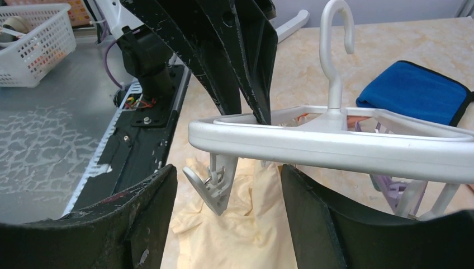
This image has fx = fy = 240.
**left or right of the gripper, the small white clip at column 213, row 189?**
Relative to my fingers, the small white clip at column 213, row 189 is on my left.

